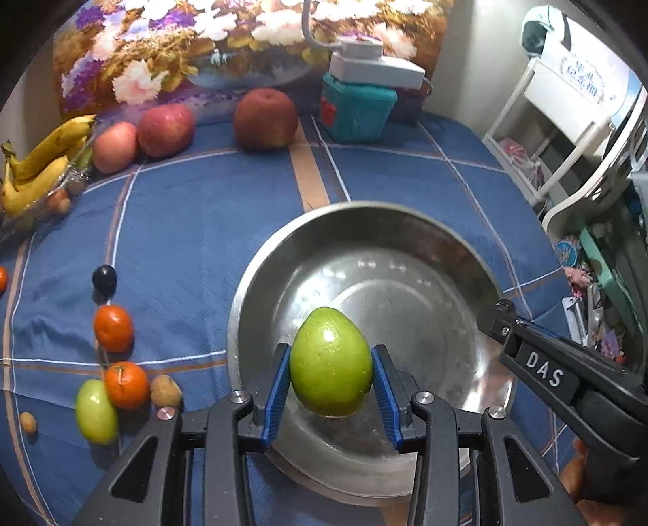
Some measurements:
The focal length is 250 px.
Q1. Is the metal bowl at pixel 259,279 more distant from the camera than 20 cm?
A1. No.

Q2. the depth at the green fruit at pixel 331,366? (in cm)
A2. 10 cm.

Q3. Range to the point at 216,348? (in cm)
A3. 16 cm.

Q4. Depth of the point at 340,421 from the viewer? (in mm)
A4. 158 mm.

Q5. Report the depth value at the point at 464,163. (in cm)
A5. 34 cm.

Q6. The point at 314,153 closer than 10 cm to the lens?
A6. No.

